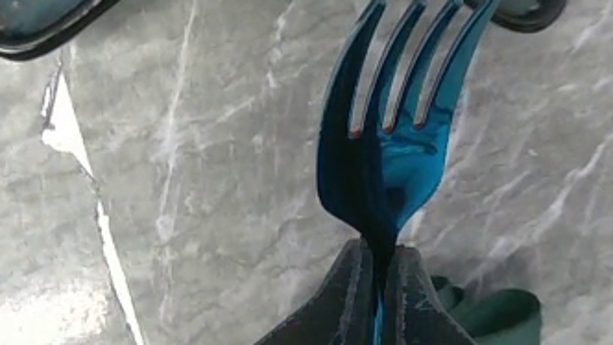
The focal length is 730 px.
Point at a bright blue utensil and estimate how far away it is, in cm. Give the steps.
Location: (379, 163)
Endpoints: (318, 158), (431, 193)
Apparent span = sqrt((431 - 318)**2 + (193 - 158)**2) = 118 px
Physical span ~ 2.1 cm
Distance from the camera = focal length * physical span / apparent span = 730 * 2.1 / 118 = 13.0 cm
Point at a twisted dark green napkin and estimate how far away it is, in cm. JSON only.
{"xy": [503, 320], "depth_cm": 23.0}
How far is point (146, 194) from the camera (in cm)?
20.8
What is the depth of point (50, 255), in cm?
20.4
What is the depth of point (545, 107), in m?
0.236
